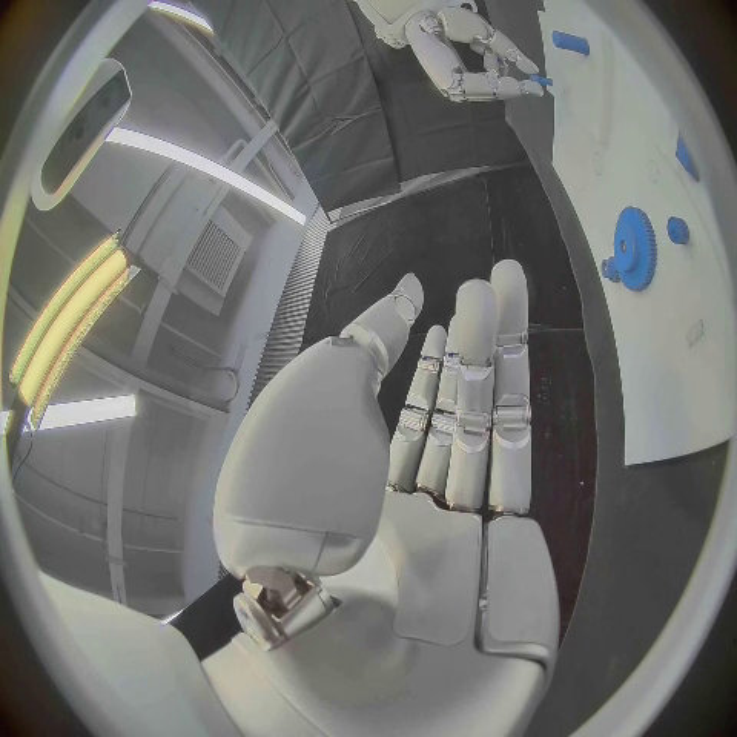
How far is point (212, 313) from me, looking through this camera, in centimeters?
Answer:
150.3 cm
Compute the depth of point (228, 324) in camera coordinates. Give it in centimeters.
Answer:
158.6 cm
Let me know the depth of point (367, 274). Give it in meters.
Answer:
1.034 m
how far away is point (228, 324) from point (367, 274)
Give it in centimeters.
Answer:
137.7 cm
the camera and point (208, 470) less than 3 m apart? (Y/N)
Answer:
Y
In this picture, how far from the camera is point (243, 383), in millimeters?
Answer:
1453 mm
